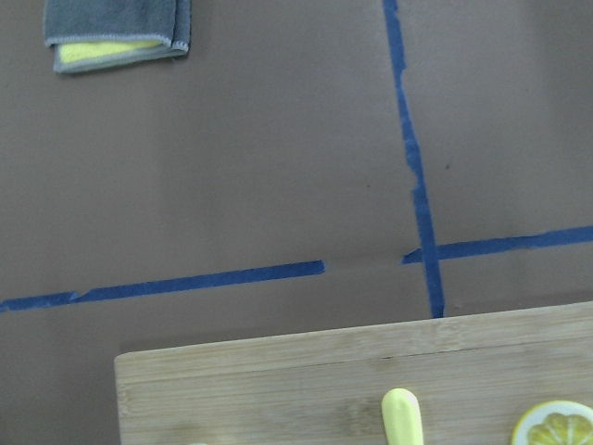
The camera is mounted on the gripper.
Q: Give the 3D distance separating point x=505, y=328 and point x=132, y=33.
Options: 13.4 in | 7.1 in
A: 13.4 in
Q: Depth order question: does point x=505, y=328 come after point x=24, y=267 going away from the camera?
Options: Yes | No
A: No
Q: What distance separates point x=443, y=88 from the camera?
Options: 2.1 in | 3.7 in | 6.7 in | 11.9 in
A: 11.9 in
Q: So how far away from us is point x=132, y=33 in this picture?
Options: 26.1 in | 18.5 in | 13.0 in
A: 13.0 in
